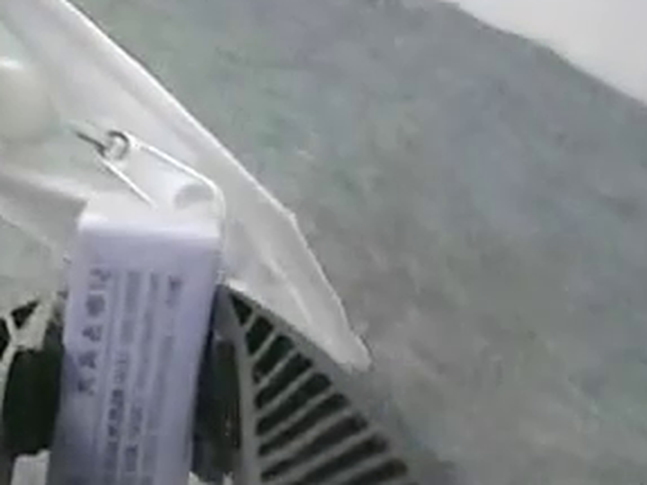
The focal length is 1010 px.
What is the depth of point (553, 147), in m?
0.439
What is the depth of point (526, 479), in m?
0.314
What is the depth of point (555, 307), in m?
0.369
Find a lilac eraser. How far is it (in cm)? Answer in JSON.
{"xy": [125, 441], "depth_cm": 11.8}
